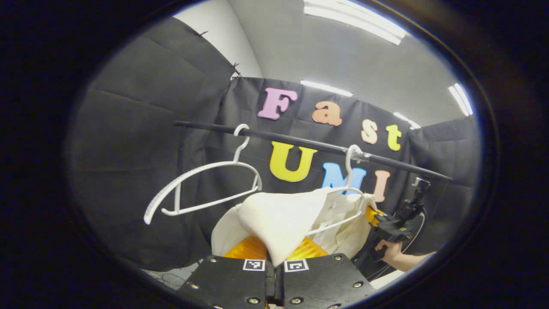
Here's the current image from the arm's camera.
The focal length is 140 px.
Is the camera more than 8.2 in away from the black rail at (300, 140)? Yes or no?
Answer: Yes.
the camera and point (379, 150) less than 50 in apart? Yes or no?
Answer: Yes.
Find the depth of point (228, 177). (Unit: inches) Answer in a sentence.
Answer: The distance from the camera to point (228, 177) is 35.7 in.
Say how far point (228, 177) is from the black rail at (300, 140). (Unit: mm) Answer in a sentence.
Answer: The actual distance between point (228, 177) and the black rail at (300, 140) is close to 759 mm.
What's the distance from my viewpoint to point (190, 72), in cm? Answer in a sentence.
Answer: The distance from the camera to point (190, 72) is 63.8 cm.
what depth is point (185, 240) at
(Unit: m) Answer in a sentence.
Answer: The distance from the camera to point (185, 240) is 0.713 m.
